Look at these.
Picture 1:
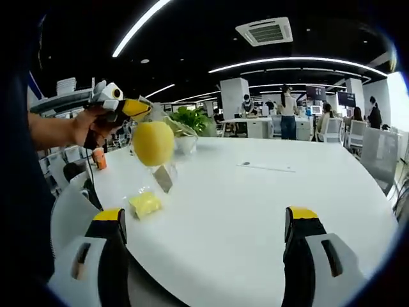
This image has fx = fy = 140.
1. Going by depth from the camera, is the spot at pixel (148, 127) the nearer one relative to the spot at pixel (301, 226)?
no
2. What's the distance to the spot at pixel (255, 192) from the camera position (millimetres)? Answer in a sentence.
Looking through the camera, the spot at pixel (255, 192) is about 398 mm away.
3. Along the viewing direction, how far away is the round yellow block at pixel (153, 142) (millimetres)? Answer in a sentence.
Seen from the camera, the round yellow block at pixel (153, 142) lies at a depth of 187 mm.
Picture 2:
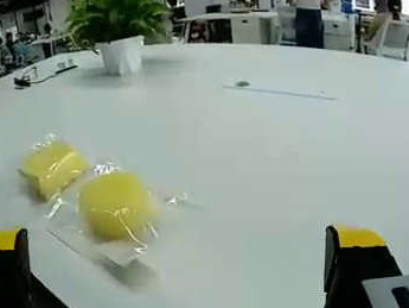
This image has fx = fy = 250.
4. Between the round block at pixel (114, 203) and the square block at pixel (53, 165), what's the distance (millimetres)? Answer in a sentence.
The square block at pixel (53, 165) lies at a distance from the round block at pixel (114, 203) of about 141 mm.
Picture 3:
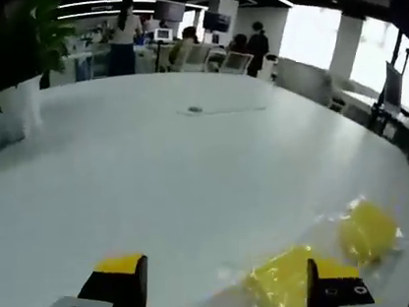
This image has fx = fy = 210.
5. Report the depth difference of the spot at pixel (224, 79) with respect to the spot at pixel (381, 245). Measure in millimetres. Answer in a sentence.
Compared with the spot at pixel (381, 245), the spot at pixel (224, 79) is farther from the lens by 811 mm.
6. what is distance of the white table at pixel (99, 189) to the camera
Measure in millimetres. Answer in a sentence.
The distance from the camera to the white table at pixel (99, 189) comes out to 254 mm.
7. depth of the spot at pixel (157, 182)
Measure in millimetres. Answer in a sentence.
The depth of the spot at pixel (157, 182) is 282 mm.
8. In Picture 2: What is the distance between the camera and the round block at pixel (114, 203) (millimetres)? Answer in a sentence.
The distance from the camera to the round block at pixel (114, 203) is 239 mm.
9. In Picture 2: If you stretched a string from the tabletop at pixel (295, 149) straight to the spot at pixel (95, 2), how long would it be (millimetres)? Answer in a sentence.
The 3D distance between the tabletop at pixel (295, 149) and the spot at pixel (95, 2) comes to 734 mm.
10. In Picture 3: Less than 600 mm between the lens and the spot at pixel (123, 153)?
yes
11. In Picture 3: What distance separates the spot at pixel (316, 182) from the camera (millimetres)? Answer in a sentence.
The camera depth at the spot at pixel (316, 182) is 318 mm.
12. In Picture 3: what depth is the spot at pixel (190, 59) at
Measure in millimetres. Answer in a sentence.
The estimated depth of the spot at pixel (190, 59) from the camera is 2411 mm.
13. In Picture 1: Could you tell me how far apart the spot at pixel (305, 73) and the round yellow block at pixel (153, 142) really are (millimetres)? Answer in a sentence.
The distance of the spot at pixel (305, 73) from the round yellow block at pixel (153, 142) is about 6087 mm.
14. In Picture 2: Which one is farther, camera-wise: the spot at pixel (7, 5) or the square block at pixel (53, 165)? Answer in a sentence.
Between the spot at pixel (7, 5) and the square block at pixel (53, 165), the one lying at greater depth is the spot at pixel (7, 5).
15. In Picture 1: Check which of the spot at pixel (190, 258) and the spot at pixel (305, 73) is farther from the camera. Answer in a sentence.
Of the spot at pixel (190, 258) and the spot at pixel (305, 73), the more remote from the camera is the spot at pixel (305, 73).
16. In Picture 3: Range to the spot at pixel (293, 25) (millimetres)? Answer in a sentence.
The camera is separated from the spot at pixel (293, 25) by 4229 mm.
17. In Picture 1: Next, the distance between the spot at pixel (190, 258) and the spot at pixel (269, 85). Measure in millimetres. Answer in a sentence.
The vector from the spot at pixel (190, 258) to the spot at pixel (269, 85) has a length of 6476 mm.
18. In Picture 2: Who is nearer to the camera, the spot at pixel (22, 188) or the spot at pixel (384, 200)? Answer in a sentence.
Of the spot at pixel (22, 188) and the spot at pixel (384, 200), the shallower in depth is the spot at pixel (384, 200).
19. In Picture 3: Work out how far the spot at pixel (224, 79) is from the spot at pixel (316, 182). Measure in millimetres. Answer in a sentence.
In the real scene, the spot at pixel (224, 79) and the spot at pixel (316, 182) are separated by 774 mm, point to point.
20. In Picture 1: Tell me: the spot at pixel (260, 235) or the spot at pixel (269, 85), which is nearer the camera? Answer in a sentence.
Comparing the spot at pixel (260, 235) and the spot at pixel (269, 85), the smaller distance from the camera belongs to the spot at pixel (260, 235).
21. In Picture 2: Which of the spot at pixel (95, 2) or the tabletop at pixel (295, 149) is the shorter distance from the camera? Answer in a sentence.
Checking the spot at pixel (95, 2) against the tabletop at pixel (295, 149), the one with less depth is the tabletop at pixel (295, 149).
